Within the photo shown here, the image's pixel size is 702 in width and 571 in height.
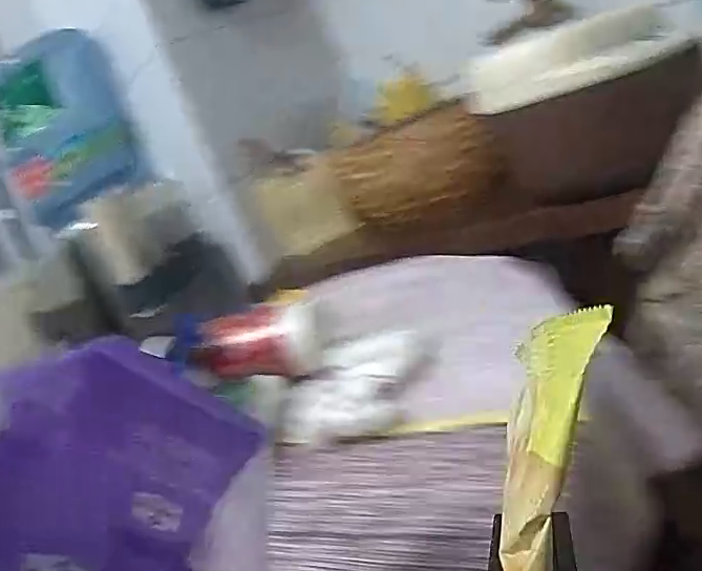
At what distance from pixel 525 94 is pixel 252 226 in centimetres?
69.8

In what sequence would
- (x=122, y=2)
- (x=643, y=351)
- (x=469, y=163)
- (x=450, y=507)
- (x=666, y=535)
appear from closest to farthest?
(x=450, y=507) → (x=666, y=535) → (x=643, y=351) → (x=469, y=163) → (x=122, y=2)

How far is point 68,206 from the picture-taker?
120.7cm

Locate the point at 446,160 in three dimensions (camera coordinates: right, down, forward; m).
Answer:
(0.121, -0.166, 0.839)

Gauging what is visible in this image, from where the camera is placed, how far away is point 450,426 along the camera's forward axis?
355 millimetres

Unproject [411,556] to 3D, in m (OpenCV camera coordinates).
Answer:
(0.023, 0.117, 0.264)

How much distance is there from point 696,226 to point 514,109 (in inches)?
8.83

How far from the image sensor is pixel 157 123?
1232 millimetres

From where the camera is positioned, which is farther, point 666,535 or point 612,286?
point 612,286

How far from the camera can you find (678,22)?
0.897 meters

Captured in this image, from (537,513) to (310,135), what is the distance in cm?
128.3

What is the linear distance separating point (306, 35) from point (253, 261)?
0.524 m

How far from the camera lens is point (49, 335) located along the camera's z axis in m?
1.347

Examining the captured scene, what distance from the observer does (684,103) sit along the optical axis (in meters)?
0.590

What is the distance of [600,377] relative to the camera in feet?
1.079

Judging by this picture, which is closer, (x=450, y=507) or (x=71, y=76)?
(x=450, y=507)

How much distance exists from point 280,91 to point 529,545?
4.245 ft

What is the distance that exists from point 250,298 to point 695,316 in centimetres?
78.4

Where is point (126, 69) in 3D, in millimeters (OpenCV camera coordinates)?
(-480, -441, 1226)

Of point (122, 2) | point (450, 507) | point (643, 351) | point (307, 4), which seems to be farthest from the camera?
point (307, 4)

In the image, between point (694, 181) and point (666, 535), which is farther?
point (694, 181)

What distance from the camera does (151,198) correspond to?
1267mm

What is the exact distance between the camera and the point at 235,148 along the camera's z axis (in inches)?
47.91
